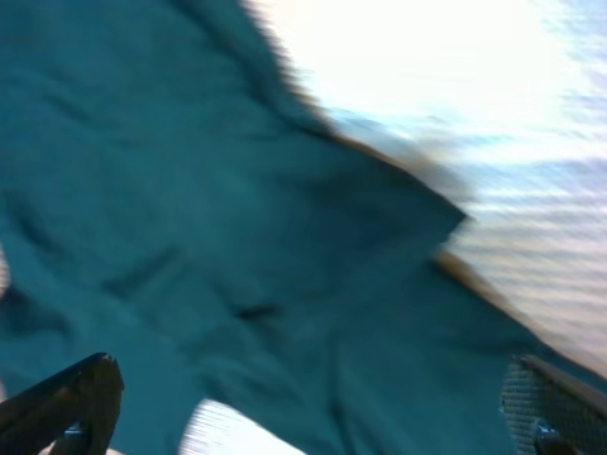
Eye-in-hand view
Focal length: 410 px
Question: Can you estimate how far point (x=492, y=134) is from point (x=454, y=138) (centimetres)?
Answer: 1.8 cm.

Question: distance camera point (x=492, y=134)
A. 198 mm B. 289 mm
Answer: A. 198 mm

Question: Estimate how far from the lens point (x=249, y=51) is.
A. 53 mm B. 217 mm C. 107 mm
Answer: B. 217 mm

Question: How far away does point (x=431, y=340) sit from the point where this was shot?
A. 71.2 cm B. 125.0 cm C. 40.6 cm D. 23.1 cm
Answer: D. 23.1 cm

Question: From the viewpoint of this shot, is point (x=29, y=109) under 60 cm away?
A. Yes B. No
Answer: A. Yes

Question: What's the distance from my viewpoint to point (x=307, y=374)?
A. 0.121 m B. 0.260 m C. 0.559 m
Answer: B. 0.260 m

